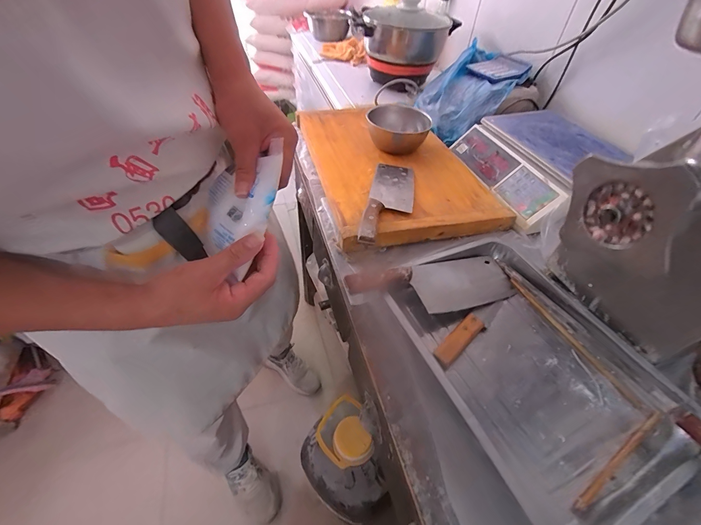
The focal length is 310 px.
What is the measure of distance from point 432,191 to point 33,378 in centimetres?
163.8

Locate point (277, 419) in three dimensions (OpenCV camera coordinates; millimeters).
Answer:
(-280, 603, 1203)

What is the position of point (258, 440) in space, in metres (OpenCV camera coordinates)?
(-0.329, 0.639, 1.127)

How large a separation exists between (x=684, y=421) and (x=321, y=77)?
4.451 feet

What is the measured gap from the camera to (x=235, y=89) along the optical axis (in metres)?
0.35

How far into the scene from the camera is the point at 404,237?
0.60 metres

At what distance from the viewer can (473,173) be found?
2.483ft

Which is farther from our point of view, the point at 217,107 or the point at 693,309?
the point at 693,309

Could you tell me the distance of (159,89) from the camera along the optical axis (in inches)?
9.63

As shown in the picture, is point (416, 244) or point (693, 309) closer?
point (693, 309)

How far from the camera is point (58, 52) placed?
0.496 feet

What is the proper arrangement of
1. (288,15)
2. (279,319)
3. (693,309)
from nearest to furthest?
(693,309) → (279,319) → (288,15)

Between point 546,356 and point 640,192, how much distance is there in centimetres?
28.0

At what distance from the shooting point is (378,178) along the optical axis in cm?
70.3

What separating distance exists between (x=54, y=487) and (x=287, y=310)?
1.17 meters

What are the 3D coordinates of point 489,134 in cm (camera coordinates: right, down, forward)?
(34.4, -31.8, 78.0)

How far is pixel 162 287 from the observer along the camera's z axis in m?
0.30

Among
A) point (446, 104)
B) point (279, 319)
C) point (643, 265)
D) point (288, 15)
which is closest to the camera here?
point (643, 265)

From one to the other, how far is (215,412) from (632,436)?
71.3cm

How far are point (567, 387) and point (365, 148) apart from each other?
659 millimetres

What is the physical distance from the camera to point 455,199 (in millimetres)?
669

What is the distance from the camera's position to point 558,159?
66.8 centimetres

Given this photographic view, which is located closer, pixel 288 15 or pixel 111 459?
pixel 111 459
